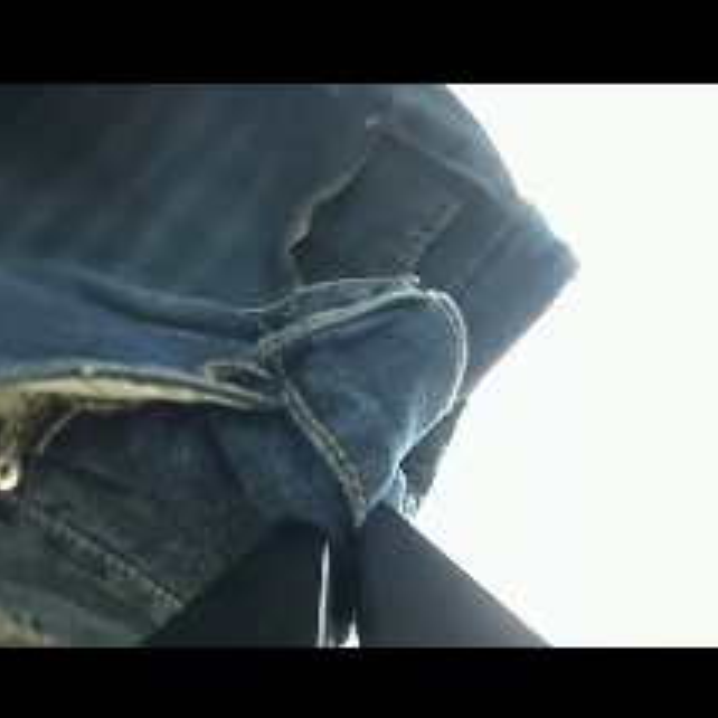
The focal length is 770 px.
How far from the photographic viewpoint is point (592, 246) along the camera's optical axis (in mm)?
353

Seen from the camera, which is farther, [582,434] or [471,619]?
[582,434]

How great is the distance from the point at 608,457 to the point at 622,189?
12.1 cm

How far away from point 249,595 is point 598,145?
293 mm

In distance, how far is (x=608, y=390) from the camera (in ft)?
1.179

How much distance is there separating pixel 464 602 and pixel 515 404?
0.269m

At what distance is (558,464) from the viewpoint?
0.369 m

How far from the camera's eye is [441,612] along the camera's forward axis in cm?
10.5

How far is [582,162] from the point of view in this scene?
34.8cm

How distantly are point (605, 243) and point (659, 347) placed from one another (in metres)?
0.052

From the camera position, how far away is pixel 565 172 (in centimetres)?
35.0

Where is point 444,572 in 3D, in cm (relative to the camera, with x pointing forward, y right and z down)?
(12.1, 1.4, 3.4)

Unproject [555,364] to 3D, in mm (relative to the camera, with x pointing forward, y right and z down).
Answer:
(363, 91, 3)

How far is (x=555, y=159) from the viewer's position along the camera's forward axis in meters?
0.350

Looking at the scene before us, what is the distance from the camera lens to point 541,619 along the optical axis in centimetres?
37.7

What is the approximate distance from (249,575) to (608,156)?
0.287 m

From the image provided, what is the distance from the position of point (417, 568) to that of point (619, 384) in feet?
0.864

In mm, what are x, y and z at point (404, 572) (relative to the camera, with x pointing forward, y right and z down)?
(118, 7, 33)

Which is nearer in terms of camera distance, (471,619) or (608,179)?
(471,619)

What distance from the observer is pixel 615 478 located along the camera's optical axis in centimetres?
36.3
